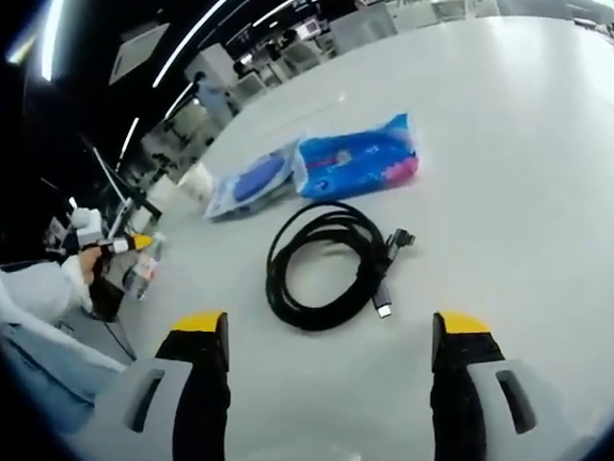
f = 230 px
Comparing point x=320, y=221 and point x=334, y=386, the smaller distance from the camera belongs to point x=334, y=386.
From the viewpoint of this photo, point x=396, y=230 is 15.1 centimetres away.
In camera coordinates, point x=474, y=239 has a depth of 12.3 centimetres.
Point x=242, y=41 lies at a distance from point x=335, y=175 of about 379.4 centimetres.
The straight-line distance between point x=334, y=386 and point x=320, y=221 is 14.2 centimetres.
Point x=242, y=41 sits 249.6 centimetres from the camera.
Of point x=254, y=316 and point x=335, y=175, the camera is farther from point x=335, y=175.
